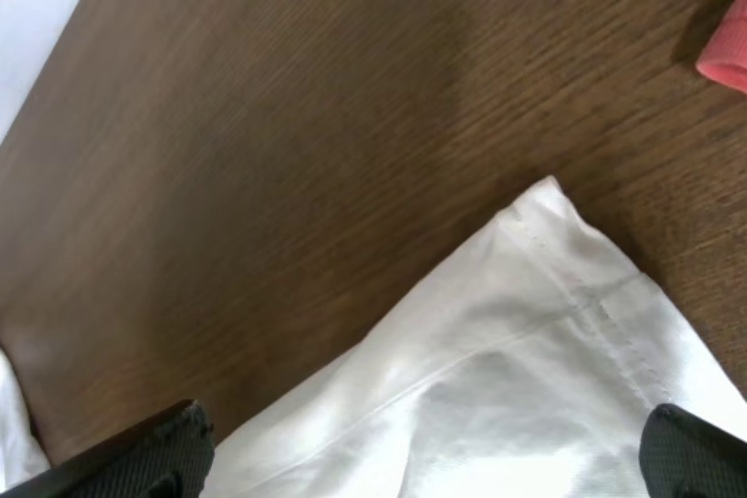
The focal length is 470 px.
Is the gripper to the right or left of the white cloth seen at (474, 415) in the image?
[a] left
[b] right
[a]
Moving 2 centimeters along the pointing direction, do the gripper's fingertips overshoot the white cloth seen at (474, 415)?
[a] No
[b] Yes
[a]
